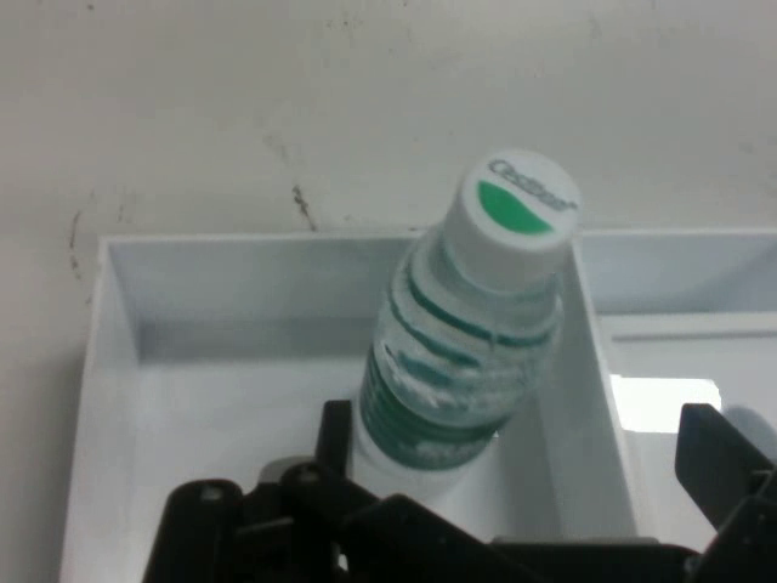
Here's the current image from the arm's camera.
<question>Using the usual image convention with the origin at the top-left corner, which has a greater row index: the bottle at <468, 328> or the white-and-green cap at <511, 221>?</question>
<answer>the bottle</answer>
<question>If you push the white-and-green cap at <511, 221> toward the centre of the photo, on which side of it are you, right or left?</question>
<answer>right</answer>
